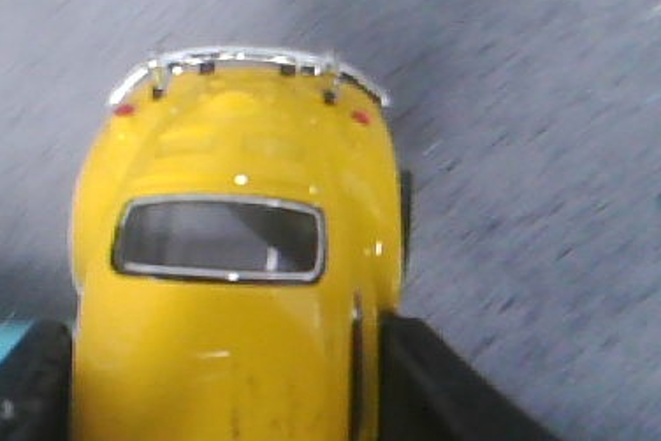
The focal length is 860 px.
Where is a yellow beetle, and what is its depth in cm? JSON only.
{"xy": [238, 243], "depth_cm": 9.8}
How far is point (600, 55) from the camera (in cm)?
27.1
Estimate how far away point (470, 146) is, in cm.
28.6
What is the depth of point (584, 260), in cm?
27.0
